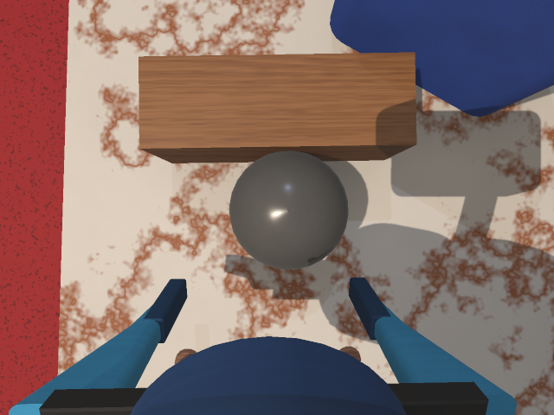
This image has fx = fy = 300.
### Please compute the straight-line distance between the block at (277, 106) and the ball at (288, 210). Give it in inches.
about 1.9 in

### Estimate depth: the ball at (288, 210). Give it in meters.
about 0.117 m

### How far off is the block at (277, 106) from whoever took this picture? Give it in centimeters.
about 13.3 cm

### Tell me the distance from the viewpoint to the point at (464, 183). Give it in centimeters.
about 17.3 cm

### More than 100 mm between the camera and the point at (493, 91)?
yes

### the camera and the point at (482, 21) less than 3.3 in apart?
no

